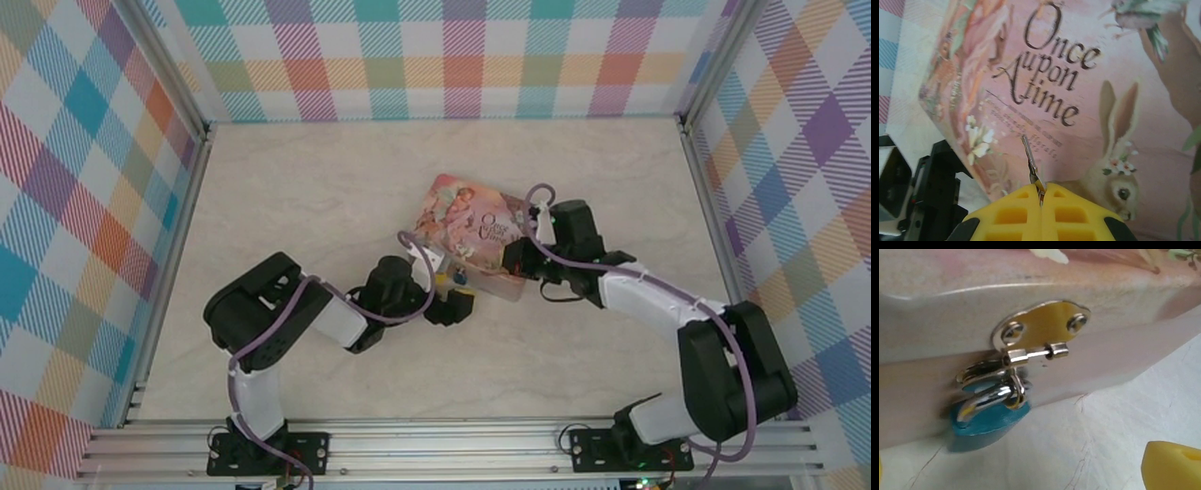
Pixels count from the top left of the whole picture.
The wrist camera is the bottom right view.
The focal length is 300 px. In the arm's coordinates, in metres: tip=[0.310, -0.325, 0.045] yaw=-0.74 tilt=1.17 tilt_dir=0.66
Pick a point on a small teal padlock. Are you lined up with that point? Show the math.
Small teal padlock: at (991, 425)
Going straight down, the gripper lands at: (984, 480)
Gap right in the image ≈ -0.007 m, ignoring height (the point only appears right of the landing spot because of the viewpoint)
Gap up in the image ≈ 0.010 m
Image right, in the arm's axes = (cos(yaw), sin(yaw)) = (cos(-0.74), sin(-0.74)) = (0.738, -0.674)
Image up, in the arm's axes = (-sin(yaw), cos(yaw)) = (0.674, 0.738)
Move = gap right × image right + gap up × image up = -0.007 × (0.738, -0.674) + 0.010 × (0.674, 0.738) = (0.002, 0.012) m
New position = tip + move = (0.310, -0.325) + (0.002, 0.012) = (0.312, -0.313) m
Length of the move = √(0.002² + 0.012²) = 0.012 m
Lined up (within 0.02 m)? 0.012 < 0.02, so yes
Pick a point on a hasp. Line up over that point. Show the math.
Hasp: at (1040, 330)
Going straight down, the gripper lands at: (984, 480)
Gap right in the image ≈ -0.011 m, ignoring height (the point only appears right of the landing spot because of the viewpoint)
Gap up in the image ≈ 0.013 m
Image right, in the arm's axes = (cos(yaw), sin(yaw)) = (cos(-0.74), sin(-0.74)) = (0.738, -0.674)
Image up, in the arm's axes = (-sin(yaw), cos(yaw)) = (0.674, 0.738)
Move = gap right × image right + gap up × image up = -0.011 × (0.738, -0.674) + 0.013 × (0.674, 0.738) = (0.001, 0.017) m
New position = tip + move = (0.310, -0.325) + (0.001, 0.017) = (0.311, -0.308) m
Length of the move = √(0.001² + 0.017²) = 0.017 m
Lined up before moving (within 0.02 m)? 0.017 < 0.02, so yes
